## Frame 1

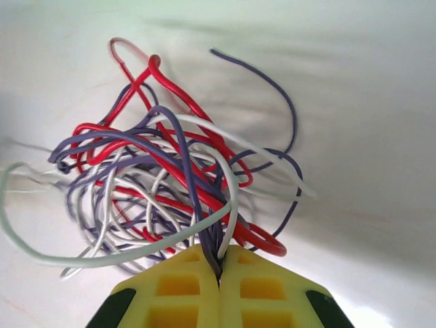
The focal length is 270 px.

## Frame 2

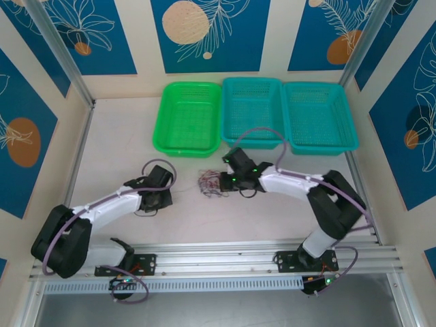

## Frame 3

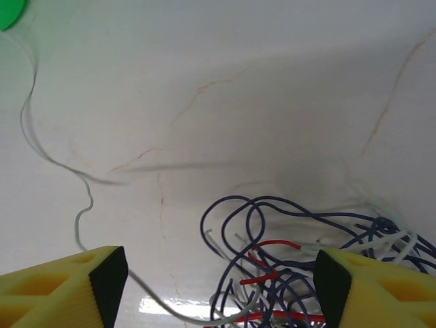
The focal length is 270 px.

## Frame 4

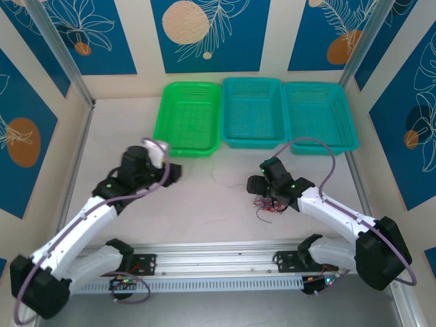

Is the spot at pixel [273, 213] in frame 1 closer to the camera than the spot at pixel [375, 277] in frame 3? no
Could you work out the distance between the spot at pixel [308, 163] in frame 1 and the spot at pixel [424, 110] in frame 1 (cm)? ~4.7 centimeters
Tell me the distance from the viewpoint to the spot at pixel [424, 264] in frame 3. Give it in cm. ~13.0 centimeters
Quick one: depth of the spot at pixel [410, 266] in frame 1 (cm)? ~10.7 centimeters
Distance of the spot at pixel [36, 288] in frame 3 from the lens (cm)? ~7.0 centimeters
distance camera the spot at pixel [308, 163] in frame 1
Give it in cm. ~12.1 centimeters
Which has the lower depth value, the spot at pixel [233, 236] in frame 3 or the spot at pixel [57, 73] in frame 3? the spot at pixel [233, 236] in frame 3
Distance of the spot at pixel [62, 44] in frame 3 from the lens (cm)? ~20.6 centimeters
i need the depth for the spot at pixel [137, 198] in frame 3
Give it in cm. ~18.0 centimeters
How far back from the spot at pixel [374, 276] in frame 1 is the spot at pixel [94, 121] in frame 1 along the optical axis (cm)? ~6.5 centimeters
